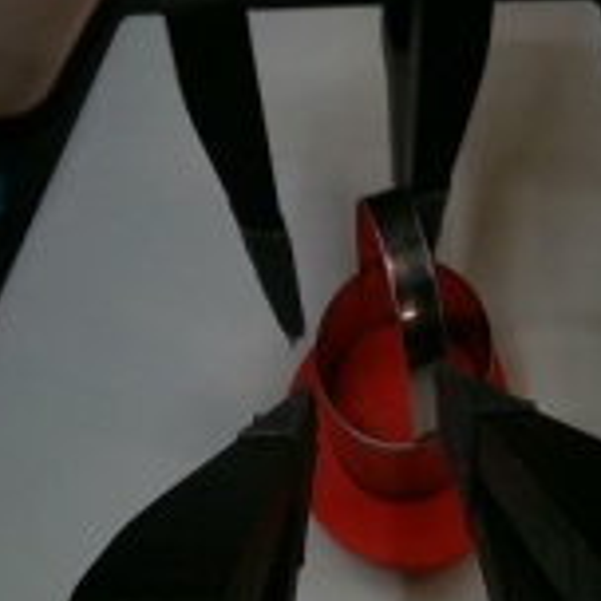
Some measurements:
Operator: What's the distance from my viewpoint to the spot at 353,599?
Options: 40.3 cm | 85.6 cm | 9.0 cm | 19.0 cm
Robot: 19.0 cm
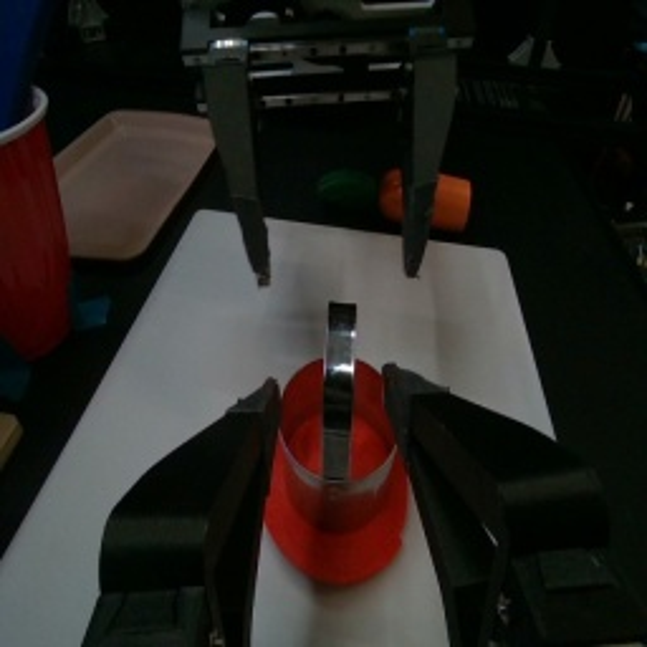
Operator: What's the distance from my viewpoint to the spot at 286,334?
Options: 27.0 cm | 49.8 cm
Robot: 27.0 cm
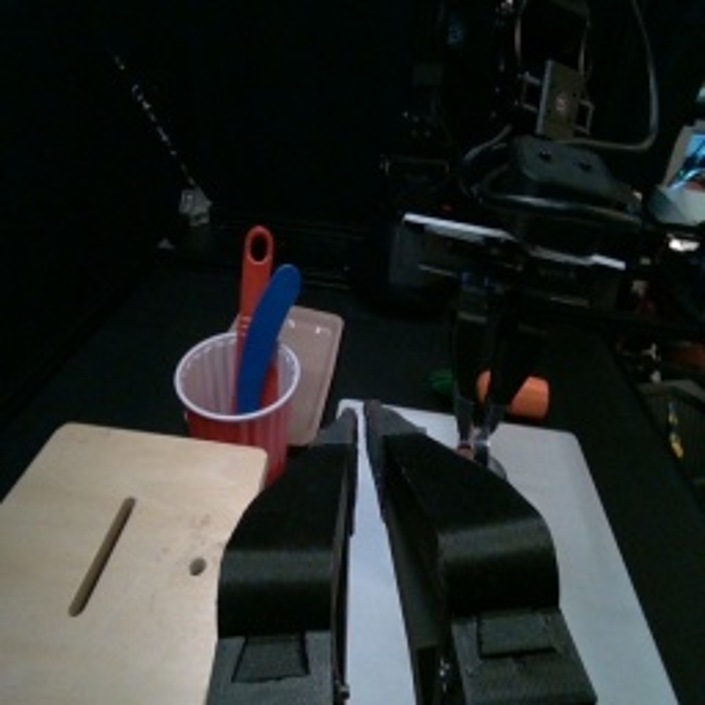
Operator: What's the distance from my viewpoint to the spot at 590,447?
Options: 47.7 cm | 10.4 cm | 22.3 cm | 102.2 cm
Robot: 47.7 cm
